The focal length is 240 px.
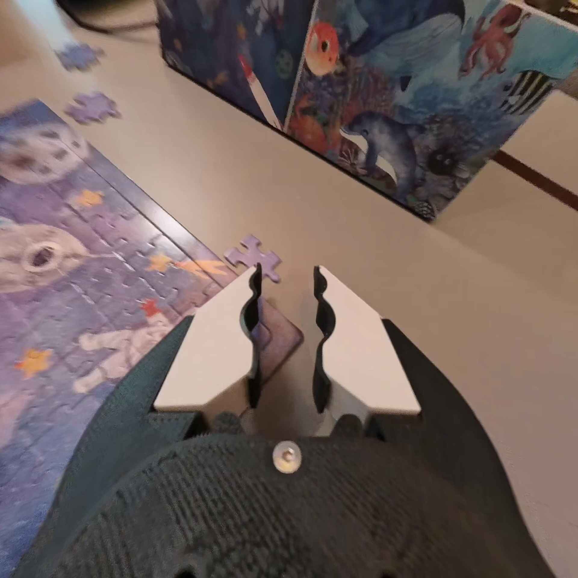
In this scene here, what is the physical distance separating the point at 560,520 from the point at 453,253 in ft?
0.556

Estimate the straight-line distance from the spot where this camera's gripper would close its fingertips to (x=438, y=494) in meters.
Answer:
0.123

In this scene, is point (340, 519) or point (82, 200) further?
point (82, 200)

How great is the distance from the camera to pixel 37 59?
22.6cm

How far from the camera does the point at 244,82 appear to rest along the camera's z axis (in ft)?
0.695

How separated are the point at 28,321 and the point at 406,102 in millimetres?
280

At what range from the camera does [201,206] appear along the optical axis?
0.615ft

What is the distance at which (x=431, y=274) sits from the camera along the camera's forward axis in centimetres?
18.6

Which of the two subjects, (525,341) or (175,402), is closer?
(175,402)

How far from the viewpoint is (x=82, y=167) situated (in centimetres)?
18.9

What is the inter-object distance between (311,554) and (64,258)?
207 mm

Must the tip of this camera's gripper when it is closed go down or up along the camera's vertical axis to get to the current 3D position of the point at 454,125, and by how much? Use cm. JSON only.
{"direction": "up", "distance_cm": 9.3}

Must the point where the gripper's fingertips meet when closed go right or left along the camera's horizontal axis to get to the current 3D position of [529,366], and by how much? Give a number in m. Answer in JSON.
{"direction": "right", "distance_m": 0.165}

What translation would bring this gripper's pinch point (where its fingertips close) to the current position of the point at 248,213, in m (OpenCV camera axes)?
(-0.032, -0.044, 0.037)

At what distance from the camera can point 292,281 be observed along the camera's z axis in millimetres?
173

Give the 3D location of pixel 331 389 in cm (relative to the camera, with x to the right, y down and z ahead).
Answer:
(1.2, 2.9, 7.0)

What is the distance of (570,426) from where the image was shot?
6.06 inches

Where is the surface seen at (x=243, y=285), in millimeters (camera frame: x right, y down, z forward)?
(-21, -1, 112)

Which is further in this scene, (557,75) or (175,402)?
(557,75)

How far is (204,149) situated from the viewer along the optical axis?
0.208 m

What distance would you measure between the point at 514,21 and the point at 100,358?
289 mm

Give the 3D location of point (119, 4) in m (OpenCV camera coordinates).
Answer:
(-0.187, -0.315, 0.269)

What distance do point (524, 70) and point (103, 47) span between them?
0.353m

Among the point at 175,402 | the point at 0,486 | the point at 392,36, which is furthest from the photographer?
the point at 392,36

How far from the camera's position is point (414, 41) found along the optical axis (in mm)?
146

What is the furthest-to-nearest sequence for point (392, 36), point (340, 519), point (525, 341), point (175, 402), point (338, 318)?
point (525, 341), point (392, 36), point (338, 318), point (175, 402), point (340, 519)

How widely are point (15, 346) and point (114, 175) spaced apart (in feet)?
0.436
